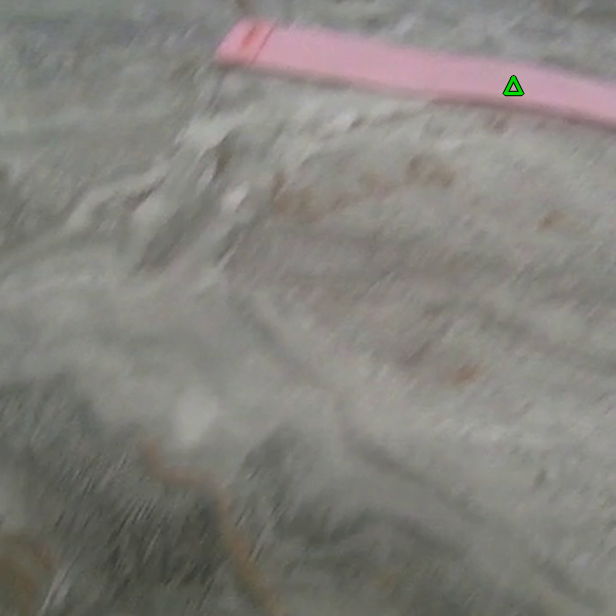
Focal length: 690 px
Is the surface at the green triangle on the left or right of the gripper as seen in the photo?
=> right
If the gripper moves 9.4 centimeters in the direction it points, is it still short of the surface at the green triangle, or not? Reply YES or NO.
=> YES
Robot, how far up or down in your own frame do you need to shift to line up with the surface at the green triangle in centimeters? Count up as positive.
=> +4.6
